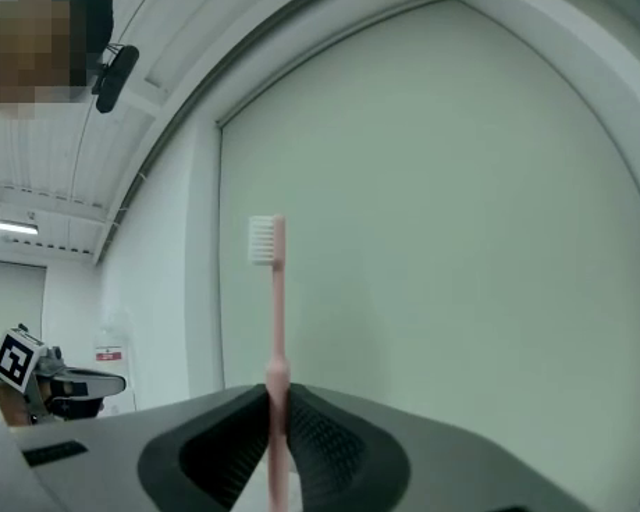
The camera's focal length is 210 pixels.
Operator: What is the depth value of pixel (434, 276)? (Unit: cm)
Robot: 47.6 cm
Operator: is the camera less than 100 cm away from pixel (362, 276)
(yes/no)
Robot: Yes
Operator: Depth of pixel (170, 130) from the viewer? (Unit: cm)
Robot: 134.1 cm
